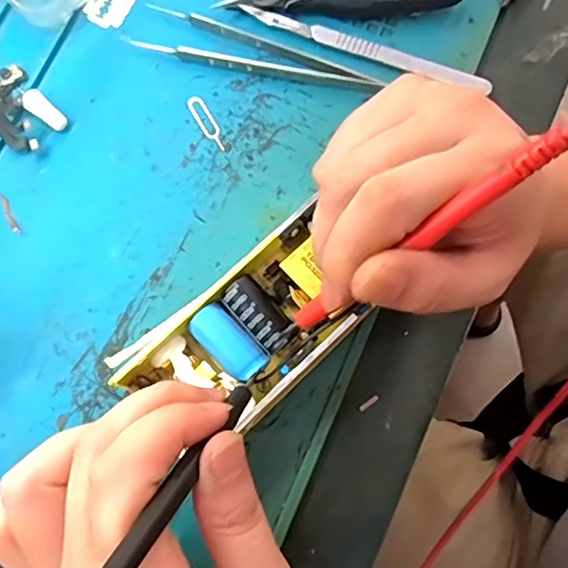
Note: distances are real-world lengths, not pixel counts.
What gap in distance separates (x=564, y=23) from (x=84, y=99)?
0.259m

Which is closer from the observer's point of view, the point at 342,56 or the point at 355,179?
the point at 355,179

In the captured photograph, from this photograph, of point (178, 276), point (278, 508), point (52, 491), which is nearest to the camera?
point (52, 491)

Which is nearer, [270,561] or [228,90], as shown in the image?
[270,561]

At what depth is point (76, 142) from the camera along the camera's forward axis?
29.3cm

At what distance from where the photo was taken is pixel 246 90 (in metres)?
0.300

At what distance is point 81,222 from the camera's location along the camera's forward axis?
0.932ft

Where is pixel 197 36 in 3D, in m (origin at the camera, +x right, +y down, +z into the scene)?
(-0.046, -0.130, 0.301)

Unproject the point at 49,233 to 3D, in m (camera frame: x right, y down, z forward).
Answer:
(-0.117, -0.025, 0.283)

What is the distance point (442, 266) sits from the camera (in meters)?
0.186

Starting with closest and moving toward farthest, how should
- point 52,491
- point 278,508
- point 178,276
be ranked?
point 52,491
point 278,508
point 178,276

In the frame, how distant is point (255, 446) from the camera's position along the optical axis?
25.8cm

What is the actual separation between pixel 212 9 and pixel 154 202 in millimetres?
108

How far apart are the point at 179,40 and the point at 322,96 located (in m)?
0.081

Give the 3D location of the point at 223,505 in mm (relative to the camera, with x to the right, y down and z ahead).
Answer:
(-19, 71, 179)

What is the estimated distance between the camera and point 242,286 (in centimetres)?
25.4

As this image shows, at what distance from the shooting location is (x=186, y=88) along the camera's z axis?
0.984 ft

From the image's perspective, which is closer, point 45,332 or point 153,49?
point 45,332

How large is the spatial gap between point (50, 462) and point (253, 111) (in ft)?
0.648

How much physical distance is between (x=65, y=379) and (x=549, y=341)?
1.492 ft

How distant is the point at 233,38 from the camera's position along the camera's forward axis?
0.301 m

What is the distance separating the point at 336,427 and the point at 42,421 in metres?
0.137

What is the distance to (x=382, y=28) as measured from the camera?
308 mm
